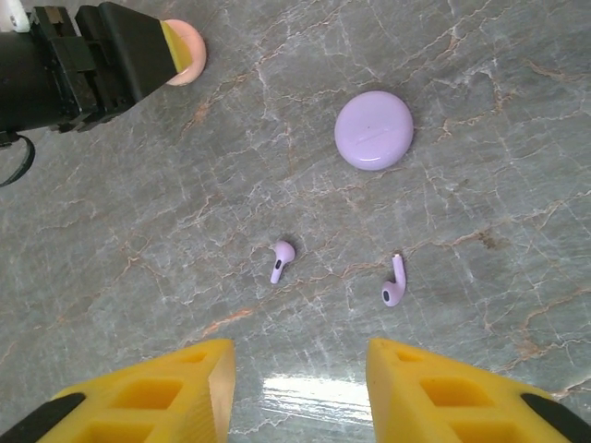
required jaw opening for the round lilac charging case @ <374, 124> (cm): 4.9
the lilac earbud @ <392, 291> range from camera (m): 0.227
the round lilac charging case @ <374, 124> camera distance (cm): 22.1
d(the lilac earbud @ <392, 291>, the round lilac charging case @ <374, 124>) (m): 0.105
